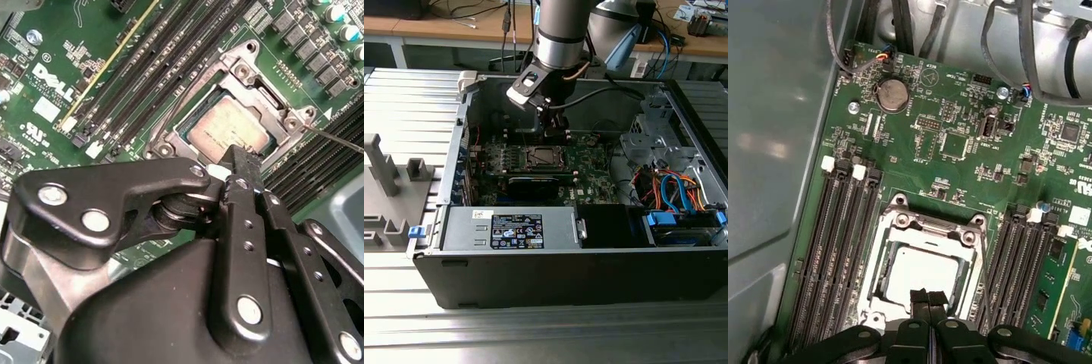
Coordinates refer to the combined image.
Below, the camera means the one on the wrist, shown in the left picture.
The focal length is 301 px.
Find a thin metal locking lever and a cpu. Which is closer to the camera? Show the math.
Thin metal locking lever: at (353, 145), depth ≈ 15.3 cm
Cpu: at (227, 129), depth ≈ 19.1 cm
Comparison: 15.3 < 19.1
Closer to the camera: thin metal locking lever
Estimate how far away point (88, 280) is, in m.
0.069
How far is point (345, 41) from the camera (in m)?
0.175
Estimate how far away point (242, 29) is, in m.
0.171
